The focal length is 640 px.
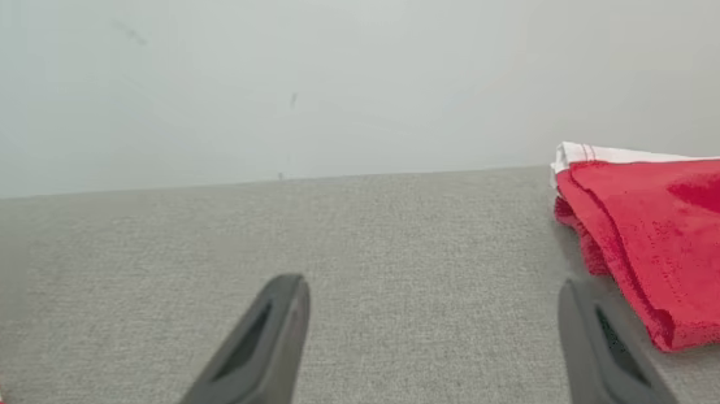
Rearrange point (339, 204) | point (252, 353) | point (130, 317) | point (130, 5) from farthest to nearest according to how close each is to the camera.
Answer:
point (130, 5) > point (339, 204) > point (130, 317) > point (252, 353)

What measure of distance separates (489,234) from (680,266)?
0.12 metres

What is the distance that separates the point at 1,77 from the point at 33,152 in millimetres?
90

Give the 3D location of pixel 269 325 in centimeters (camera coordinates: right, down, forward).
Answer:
(-1.3, 1.9, 9.8)

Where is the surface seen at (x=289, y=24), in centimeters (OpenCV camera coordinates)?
(-7.4, -18.9, 69.7)

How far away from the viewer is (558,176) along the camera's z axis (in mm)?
352

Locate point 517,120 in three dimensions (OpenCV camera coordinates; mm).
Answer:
(186, -96, 736)

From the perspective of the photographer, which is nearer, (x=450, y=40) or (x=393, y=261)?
(x=393, y=261)

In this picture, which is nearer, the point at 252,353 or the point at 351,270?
the point at 252,353

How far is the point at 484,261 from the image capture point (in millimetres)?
341

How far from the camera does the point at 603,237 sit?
0.29 m

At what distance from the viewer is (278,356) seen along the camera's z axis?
94 millimetres

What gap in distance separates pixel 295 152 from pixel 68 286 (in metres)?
0.43

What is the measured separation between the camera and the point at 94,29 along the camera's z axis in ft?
2.32

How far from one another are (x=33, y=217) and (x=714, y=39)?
68.8cm

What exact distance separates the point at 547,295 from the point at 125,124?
1.924 feet

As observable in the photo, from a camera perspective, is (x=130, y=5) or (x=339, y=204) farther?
(x=130, y=5)

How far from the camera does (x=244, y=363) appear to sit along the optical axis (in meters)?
0.09

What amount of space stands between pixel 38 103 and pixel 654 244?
0.69 m

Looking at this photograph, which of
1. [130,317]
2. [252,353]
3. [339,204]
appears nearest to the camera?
[252,353]

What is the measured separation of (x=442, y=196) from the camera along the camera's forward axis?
42.0 cm

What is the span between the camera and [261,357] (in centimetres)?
9.2

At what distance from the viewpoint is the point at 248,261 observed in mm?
357
